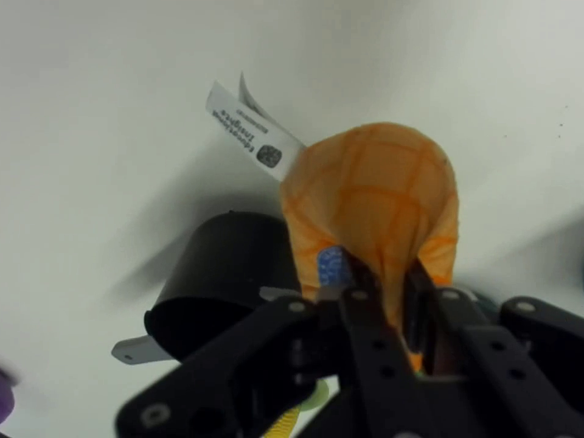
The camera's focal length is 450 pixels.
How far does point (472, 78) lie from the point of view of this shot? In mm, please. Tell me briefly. 253 mm, roughly.
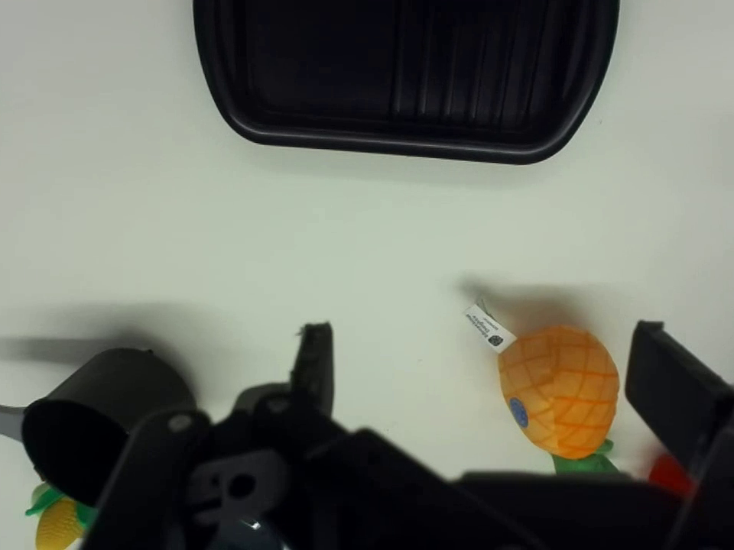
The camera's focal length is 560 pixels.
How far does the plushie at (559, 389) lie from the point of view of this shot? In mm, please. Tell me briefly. 380 mm, roughly.
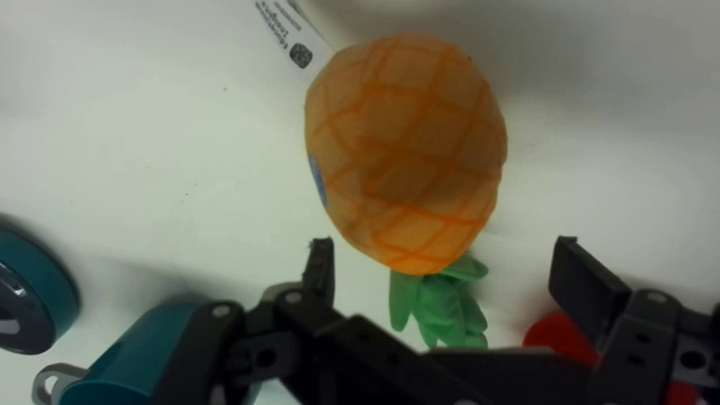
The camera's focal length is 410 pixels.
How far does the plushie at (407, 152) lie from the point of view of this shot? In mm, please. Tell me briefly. 142 mm, roughly.
